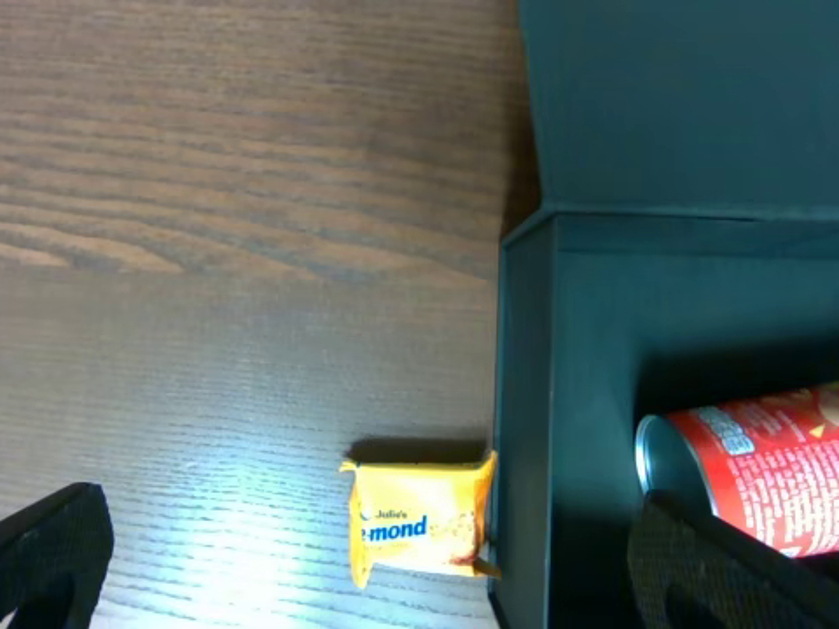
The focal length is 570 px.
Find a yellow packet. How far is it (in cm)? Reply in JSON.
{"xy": [418, 500], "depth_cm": 26.2}
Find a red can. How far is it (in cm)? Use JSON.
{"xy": [799, 460], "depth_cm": 21.6}
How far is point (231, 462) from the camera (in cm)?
29.2
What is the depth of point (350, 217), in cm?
29.2
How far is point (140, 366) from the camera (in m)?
0.294
